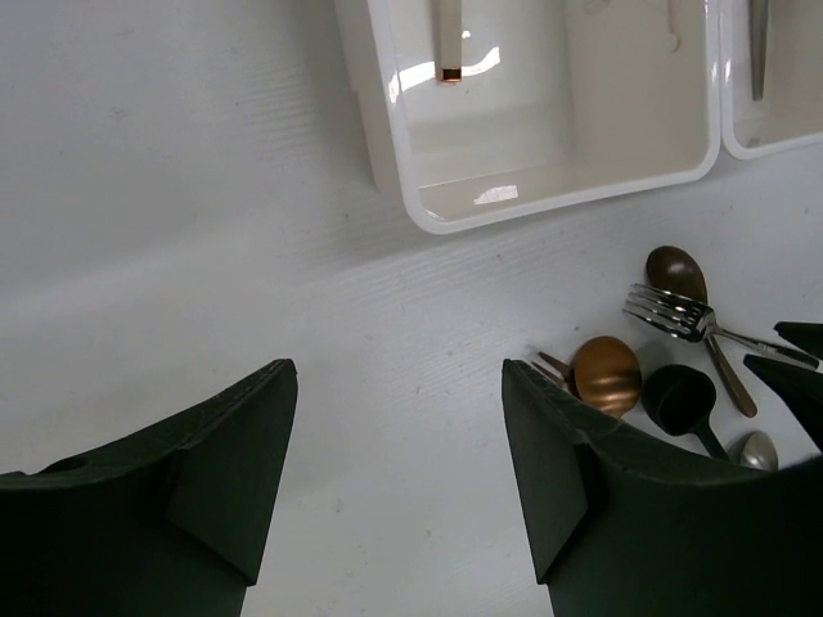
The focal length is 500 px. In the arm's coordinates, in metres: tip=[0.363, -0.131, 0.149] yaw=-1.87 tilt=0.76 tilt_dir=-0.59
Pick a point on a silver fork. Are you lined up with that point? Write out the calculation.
Silver fork: pixel (684, 318)
Spot straight below the gripper: (340, 306)
Error right in the picture ≈ 0.222 m
Error up in the picture ≈ -0.018 m
Picture right, in the arm's axes = (cos(yaw), sin(yaw)) = (cos(-1.87), sin(-1.87)) = (-0.295, -0.956)
Picture up, in the arm's axes = (-sin(yaw), cos(yaw)) = (0.956, -0.295)
Move = error right × picture right + error up × picture up = 0.222 × (-0.295, -0.956) + (-0.018) × (0.956, -0.295) = (-0.083, -0.207) m
Target = tip + move = (0.363, -0.131) + (-0.083, -0.207) = (0.280, -0.338) m
Length of the move = √((-0.083)² + (-0.207)²) = 0.223 m
Lined up (within 0.02 m)? 0.223 ≥ 0.02, so no
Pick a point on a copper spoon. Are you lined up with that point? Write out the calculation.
Copper spoon: pixel (673, 270)
Spot straight below the gripper: (340, 306)
Error right in the picture ≈ 0.213 m
Error up in the picture ≈ 0.013 m
Picture right, in the arm's axes = (cos(yaw), sin(yaw)) = (cos(-1.87), sin(-1.87)) = (-0.295, -0.956)
Picture up, in the arm's axes = (-sin(yaw), cos(yaw)) = (0.956, -0.295)
Move = error right × picture right + error up × picture up = 0.213 × (-0.295, -0.956) + 0.013 × (0.956, -0.295) = (-0.050, -0.207) m
Target = tip + move = (0.363, -0.131) + (-0.050, -0.207) = (0.313, -0.338) m
Length of the move = √((-0.050)² + (-0.207)²) = 0.213 m
Lined up (within 0.02 m)? 0.213 ≥ 0.02, so no
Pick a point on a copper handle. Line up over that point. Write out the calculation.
Copper handle: pixel (741, 399)
Spot straight below the gripper: (340, 306)
Error right in the picture ≈ 0.294 m
Error up in the picture ≈ -0.085 m
Picture right, in the arm's axes = (cos(yaw), sin(yaw)) = (cos(-1.87), sin(-1.87)) = (-0.295, -0.956)
Picture up, in the arm's axes = (-sin(yaw), cos(yaw)) = (0.956, -0.295)
Move = error right × picture right + error up × picture up = 0.294 × (-0.295, -0.956) + (-0.085) × (0.956, -0.295) = (-0.168, -0.256) m
Target = tip + move = (0.363, -0.131) + (-0.168, -0.256) = (0.195, -0.387) m
Length of the move = √((-0.168)² + (-0.256)²) = 0.306 m
Lined up already (within 0.02 m)? 0.306 ≥ 0.02, so no
